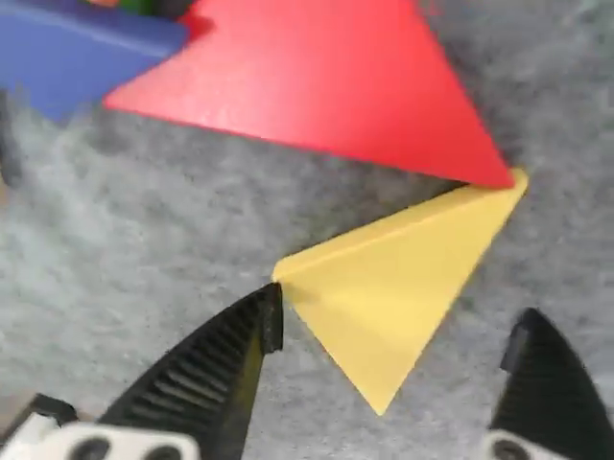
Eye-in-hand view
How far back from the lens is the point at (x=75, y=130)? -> approximately 116 millimeters
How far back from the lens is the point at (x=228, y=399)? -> approximately 85 millimeters
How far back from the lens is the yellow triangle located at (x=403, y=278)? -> approximately 109 millimeters
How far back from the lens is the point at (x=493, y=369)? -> approximately 144 millimeters
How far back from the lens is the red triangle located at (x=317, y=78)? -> approximately 91 millimeters
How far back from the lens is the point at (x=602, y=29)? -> approximately 87 millimeters
